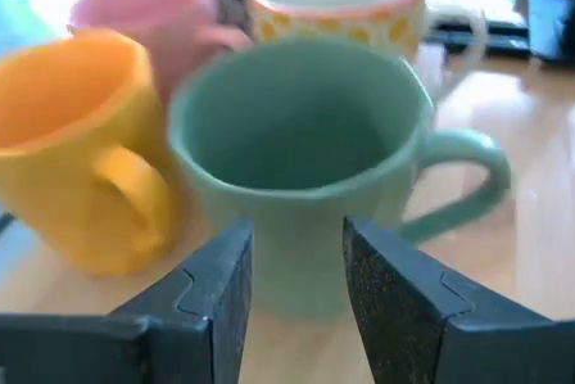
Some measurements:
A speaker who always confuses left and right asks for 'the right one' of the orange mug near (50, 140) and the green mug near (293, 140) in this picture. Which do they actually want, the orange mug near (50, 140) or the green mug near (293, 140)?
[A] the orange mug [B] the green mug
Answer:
A
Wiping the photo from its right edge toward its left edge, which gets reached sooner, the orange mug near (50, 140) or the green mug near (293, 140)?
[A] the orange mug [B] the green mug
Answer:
B
